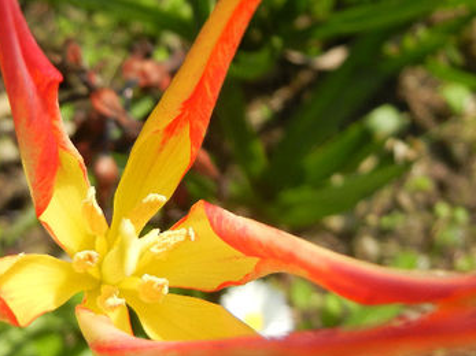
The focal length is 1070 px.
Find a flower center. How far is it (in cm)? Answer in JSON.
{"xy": [125, 259], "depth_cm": 23.5}
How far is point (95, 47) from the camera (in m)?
0.460
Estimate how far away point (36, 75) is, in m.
0.216
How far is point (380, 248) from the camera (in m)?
0.431
